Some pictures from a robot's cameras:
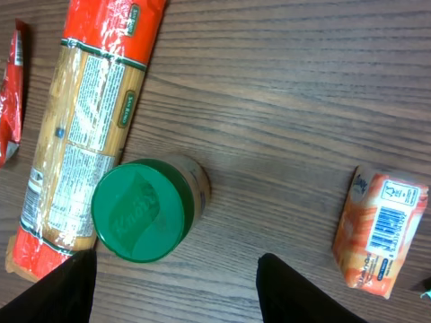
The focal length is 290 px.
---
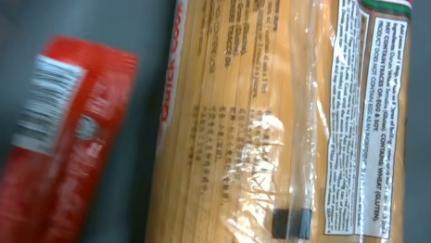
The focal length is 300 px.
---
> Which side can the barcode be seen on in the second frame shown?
Left
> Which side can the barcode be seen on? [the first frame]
Right
